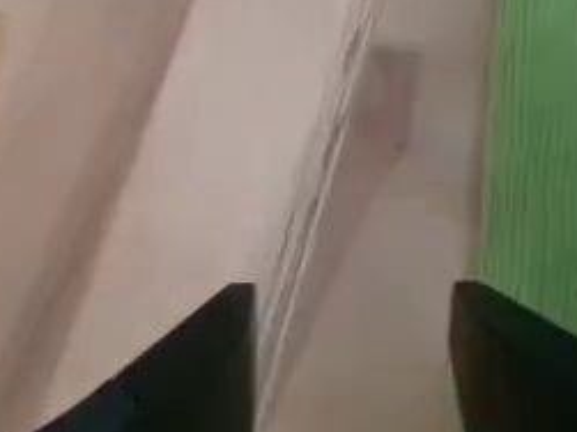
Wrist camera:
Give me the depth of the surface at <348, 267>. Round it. 6 inches
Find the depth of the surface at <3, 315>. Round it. 6 inches
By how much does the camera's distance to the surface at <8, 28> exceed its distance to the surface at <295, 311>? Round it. 1 inch
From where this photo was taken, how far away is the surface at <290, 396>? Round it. 6 inches
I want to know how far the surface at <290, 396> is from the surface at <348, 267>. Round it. 1 inch
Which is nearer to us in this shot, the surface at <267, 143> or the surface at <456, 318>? the surface at <456, 318>
